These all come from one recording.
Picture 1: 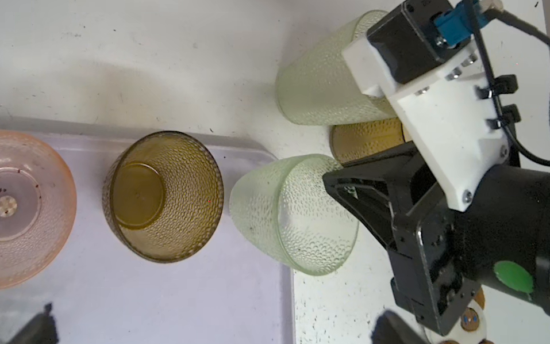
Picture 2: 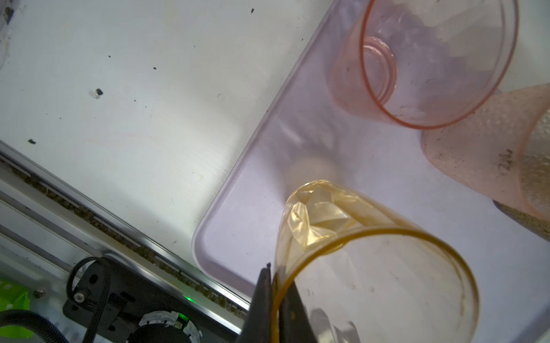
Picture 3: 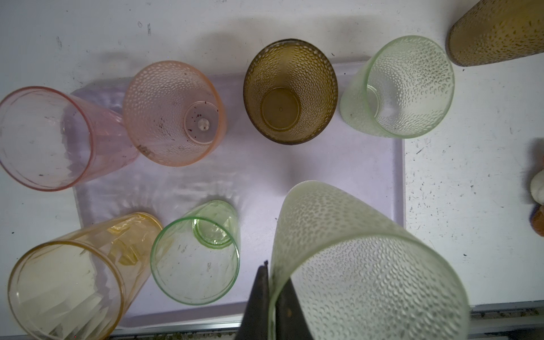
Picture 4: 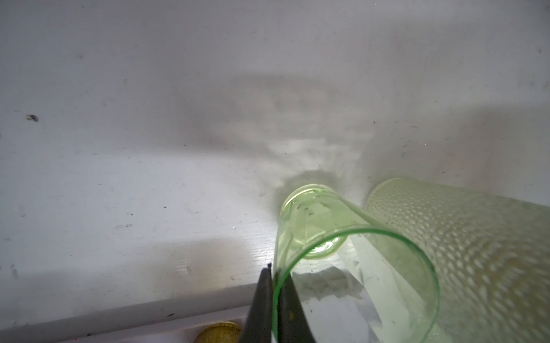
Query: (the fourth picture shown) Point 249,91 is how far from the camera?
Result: 0.135m
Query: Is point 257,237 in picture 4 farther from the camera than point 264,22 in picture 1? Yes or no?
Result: no
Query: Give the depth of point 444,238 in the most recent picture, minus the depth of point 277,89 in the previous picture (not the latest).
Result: -0.122m
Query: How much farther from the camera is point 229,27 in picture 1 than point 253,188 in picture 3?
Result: 0.126m
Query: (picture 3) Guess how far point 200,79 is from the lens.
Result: 0.151m
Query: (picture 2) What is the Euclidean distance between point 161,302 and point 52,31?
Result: 0.239m
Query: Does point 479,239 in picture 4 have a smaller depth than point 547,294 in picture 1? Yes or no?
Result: yes
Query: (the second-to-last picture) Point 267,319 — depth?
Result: 0.065m
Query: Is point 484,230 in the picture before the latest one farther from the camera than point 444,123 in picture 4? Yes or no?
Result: yes
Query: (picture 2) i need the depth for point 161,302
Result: 0.196m
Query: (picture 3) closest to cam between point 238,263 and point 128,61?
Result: point 238,263
